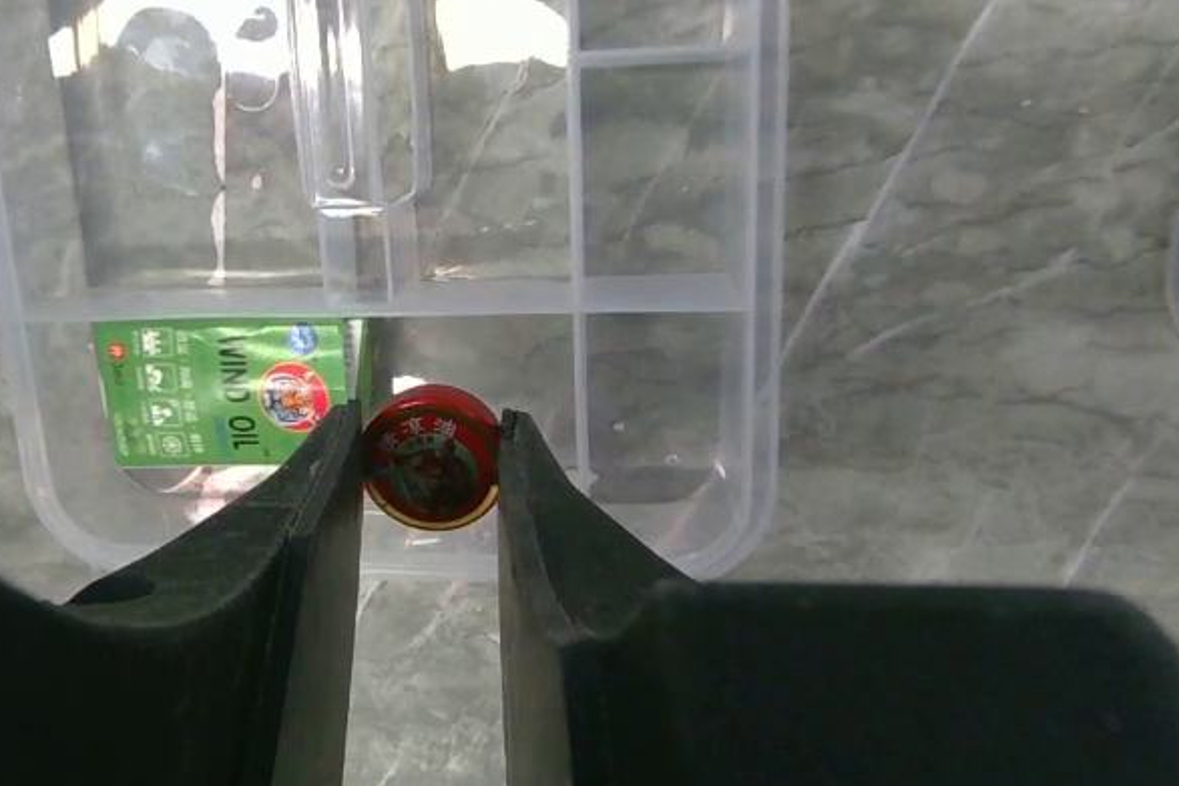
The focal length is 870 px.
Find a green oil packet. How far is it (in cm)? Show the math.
Pixel: (223, 386)
Edges: (232, 320), (232, 463)
Apparent span = 463 - 320 = 143 px
Actual span ≈ 3.1 cm
Distance from the camera = focal length · actual span / apparent span = 870 · 3.1 / 143 = 18.9 cm
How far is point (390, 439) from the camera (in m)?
0.144
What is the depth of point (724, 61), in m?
0.172
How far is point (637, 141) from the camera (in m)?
0.178
